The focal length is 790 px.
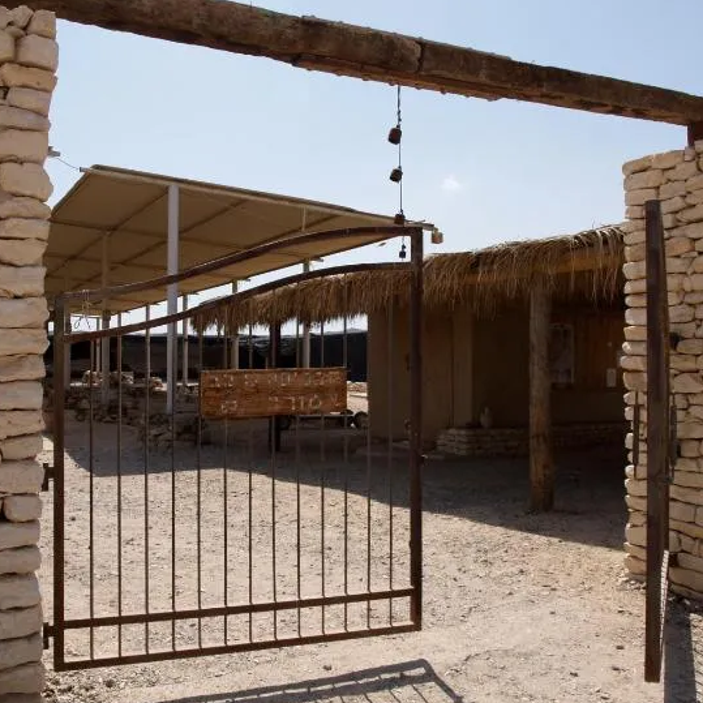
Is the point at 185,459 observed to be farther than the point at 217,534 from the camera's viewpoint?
Yes

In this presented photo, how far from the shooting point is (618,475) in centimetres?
969

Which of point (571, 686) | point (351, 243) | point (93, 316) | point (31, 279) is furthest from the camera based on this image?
point (93, 316)

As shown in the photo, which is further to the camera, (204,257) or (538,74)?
(204,257)

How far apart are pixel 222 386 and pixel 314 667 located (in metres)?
1.47

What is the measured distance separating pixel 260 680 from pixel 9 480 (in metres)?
1.56

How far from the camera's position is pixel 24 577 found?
122 inches

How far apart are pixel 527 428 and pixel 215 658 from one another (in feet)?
26.7

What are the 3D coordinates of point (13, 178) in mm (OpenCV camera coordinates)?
(-1310, -673, 3070)

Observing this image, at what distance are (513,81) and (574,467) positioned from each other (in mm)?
6785

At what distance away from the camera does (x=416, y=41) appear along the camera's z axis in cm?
426

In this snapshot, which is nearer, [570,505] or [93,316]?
[570,505]

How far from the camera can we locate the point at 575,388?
11976 millimetres

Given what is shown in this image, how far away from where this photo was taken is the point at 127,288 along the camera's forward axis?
11.7ft

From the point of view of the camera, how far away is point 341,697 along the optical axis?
3599 millimetres

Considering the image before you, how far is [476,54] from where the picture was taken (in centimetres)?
441

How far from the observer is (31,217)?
3120 millimetres

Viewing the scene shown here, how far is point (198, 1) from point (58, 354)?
180 cm

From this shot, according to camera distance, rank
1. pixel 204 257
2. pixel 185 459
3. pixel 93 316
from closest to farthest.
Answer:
pixel 185 459, pixel 204 257, pixel 93 316

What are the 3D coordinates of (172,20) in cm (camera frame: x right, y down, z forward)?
(-84, -156, 372)

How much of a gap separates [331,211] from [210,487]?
5682mm

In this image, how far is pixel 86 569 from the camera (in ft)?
18.3

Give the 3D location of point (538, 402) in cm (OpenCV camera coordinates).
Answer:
(182, 50, 773)
